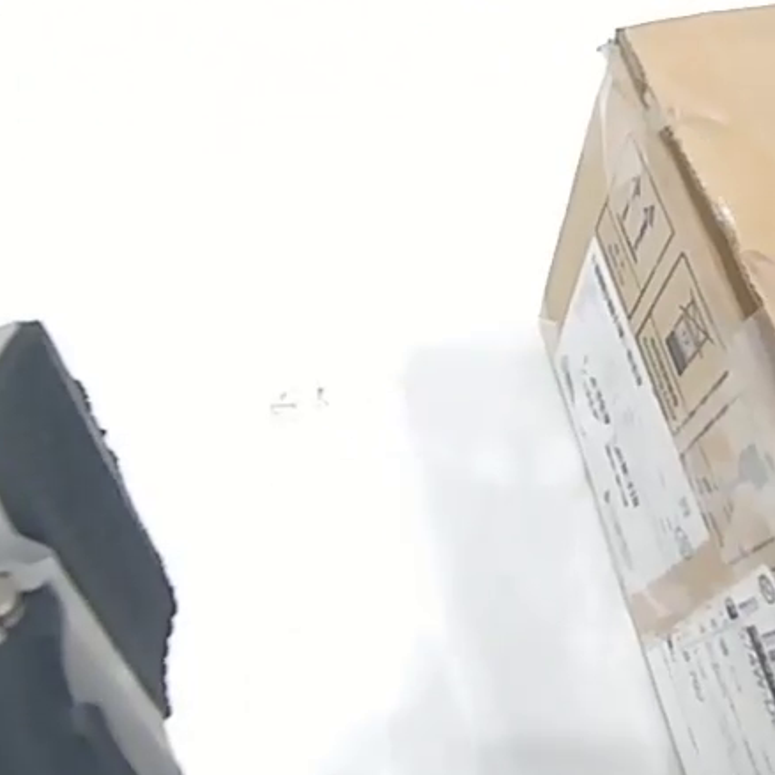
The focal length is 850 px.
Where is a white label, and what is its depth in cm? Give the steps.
Location: (648, 510)
Edge pixels: (570, 307), (670, 566)
Apparent span = sqrt((670 - 570)^2 + (566 - 307)^2) = 278 px
Real span ≈ 9.7 cm
Depth = focal length * real span / apparent span = 850 * 9.7 / 278 = 29.7 cm
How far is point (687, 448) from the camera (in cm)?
23.4
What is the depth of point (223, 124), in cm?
39.5
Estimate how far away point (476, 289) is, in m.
0.373
